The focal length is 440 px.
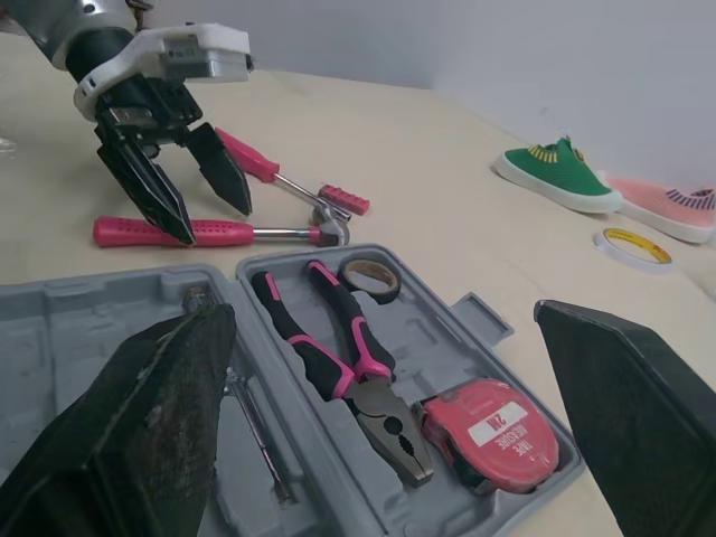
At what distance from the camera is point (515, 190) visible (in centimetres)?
59.0

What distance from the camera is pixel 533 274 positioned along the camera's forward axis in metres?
0.407

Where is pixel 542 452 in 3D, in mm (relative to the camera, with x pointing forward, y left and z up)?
(205, -88, -88)

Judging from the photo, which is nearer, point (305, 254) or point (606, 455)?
point (606, 455)

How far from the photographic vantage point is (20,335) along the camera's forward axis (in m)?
0.208

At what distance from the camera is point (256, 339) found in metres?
0.229

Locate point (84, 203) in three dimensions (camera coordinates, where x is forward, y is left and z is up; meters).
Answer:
(0.314, 0.200, 0.047)

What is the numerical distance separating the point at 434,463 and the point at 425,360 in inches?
2.62

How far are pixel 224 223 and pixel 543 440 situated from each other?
244mm

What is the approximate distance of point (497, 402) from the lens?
0.735ft

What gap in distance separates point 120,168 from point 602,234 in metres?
0.499

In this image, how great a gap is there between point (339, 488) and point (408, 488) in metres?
0.034

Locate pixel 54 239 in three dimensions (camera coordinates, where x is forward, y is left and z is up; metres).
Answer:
(0.277, 0.196, 0.018)

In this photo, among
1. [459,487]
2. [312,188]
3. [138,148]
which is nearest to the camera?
[459,487]

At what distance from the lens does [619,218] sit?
2.002 feet

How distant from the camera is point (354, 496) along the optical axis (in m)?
0.174

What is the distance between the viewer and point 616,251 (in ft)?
1.584

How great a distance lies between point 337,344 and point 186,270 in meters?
0.098

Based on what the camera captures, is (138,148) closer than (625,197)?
Yes

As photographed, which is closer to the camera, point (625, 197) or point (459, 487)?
point (459, 487)

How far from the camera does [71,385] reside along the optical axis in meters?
0.192

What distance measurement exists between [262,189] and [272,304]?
178 mm

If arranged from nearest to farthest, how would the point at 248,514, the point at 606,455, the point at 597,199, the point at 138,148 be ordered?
the point at 606,455
the point at 248,514
the point at 138,148
the point at 597,199
